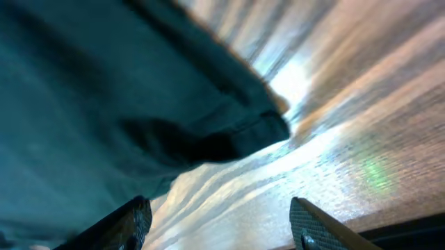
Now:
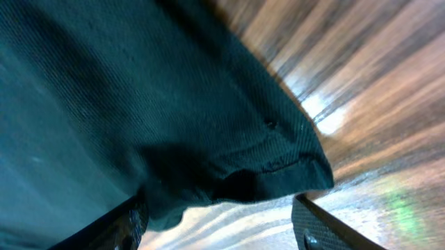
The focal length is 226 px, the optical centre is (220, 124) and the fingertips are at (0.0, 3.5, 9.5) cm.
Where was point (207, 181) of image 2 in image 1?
[183, 148]
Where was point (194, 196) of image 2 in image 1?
[175, 162]
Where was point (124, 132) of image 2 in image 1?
[107, 111]
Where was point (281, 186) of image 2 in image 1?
[248, 143]
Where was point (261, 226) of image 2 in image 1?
[242, 190]
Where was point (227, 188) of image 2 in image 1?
[201, 151]
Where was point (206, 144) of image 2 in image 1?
[175, 114]
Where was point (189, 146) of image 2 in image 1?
[162, 118]
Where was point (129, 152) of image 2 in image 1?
[114, 128]
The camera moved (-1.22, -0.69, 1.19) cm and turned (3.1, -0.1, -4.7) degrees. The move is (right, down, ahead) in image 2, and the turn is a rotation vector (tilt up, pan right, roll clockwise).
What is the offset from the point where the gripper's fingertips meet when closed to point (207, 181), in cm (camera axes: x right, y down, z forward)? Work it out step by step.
Match in image 1: (183, 148)
Lens distortion: small
Without the rotation = (183, 148) rotated by (-3.1, 0.1, 4.7) degrees = (181, 157)
Disparity in x = 181 − 207 = -26 px
Pixels from centre = 181 − 220 = -39 px
Depth = (focal length × move right − pixels from centre × move ahead) ÷ disparity = (226 × (-1.22) − (-39) × 1.19) ÷ (-26) = (-275.72 − (-46.41)) ÷ (-26) = -229.31 ÷ (-26) = 8.8 cm
Right of the camera = (x − centre x) × depth ÷ focal length = (207 − 220) × 8.8 ÷ 226 = -0.5 cm
Down from the camera = (y − centre y) × depth ÷ focal length = (181 − 124) × 8.8 ÷ 226 = 2.2 cm
From the fingertips = (right, down, depth) − fingertips = (-0.5, 2.2, 8.8) − (0.0, 3.5, 9.5) = (-0.5, -1.3, -0.7) cm
Is that point where the fingertips would close? maybe
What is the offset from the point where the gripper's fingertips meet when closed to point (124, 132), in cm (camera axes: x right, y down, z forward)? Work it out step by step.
Match in image 1: (107, 111)
Lens distortion: small
Without the rotation = (107, 111) rotated by (-3.1, 0.1, 4.7) degrees = (109, 114)
Disparity in y = 114 − 132 = -18 px
Pixels from centre = 114 − 124 = -10 px
Depth = (focal length × move down − pixels from centre × move ahead) ÷ disparity = (226 × (-0.69) − (-10) × 1.19) ÷ (-18) = (-155.94 − (-11.9)) ÷ (-18) = -144.04 ÷ (-18) = 8.0 cm
Right of the camera = (x − centre x) × depth ÷ focal length = (124 − 220) × 8.0 ÷ 226 = -3.4 cm
Down from the camera = (y − centre y) × depth ÷ focal length = (132 − 124) × 8.0 ÷ 226 = 0.3 cm
From the fingertips = (right, down, depth) − fingertips = (-3.4, 0.3, 8.0) − (0.0, 3.5, 9.5) = (-3.4, -3.2, -1.5) cm
Is that point where the fingertips would close? no
